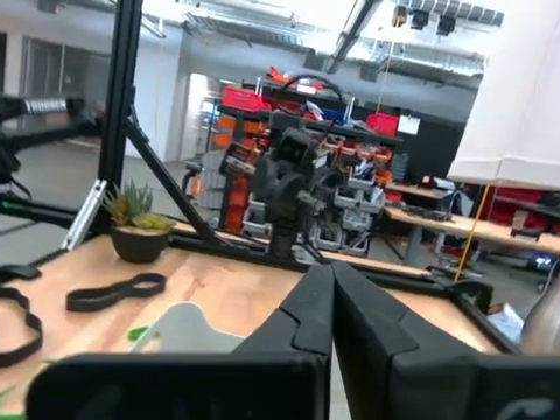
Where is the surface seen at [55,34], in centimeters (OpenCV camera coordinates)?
(-280.9, -219.9, 479.3)

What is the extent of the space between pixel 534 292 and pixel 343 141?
2.661m

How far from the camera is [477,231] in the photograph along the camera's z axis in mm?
2282

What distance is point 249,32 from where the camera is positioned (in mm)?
4898

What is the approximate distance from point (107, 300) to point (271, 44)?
4958 mm

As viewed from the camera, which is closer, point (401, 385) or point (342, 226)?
point (401, 385)

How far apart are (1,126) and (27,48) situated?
517.5cm

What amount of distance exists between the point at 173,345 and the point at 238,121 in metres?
2.380

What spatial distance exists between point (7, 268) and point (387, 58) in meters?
4.795

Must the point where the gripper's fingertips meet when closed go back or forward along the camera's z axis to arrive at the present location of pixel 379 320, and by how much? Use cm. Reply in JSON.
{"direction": "back", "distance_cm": 4.1}

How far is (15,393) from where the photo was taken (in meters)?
0.328

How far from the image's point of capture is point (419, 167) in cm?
398.5

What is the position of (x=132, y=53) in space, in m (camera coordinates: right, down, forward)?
(-0.269, -0.287, 0.698)

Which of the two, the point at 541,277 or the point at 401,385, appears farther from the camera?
the point at 541,277

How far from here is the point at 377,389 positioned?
6.3 cm

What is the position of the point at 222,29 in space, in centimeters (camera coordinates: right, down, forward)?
(-74.6, -234.0, 492.2)

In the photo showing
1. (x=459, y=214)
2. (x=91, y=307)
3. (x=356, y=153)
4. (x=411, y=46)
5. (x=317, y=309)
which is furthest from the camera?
(x=411, y=46)

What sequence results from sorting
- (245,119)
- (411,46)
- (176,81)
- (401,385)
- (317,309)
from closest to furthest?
(401,385), (317,309), (245,119), (411,46), (176,81)

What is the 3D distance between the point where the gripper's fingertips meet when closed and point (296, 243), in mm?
678

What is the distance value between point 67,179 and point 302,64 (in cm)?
319.3

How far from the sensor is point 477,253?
3770mm

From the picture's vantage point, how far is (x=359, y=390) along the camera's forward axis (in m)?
0.074

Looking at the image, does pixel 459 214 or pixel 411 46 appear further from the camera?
pixel 411 46

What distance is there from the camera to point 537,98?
0.813ft

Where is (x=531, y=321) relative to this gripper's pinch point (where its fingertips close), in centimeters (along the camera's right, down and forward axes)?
(21.5, 8.2, 22.4)

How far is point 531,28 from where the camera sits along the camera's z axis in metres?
0.273

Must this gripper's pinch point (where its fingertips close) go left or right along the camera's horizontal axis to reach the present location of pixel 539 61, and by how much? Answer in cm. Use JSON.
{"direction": "right", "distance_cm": 16.3}
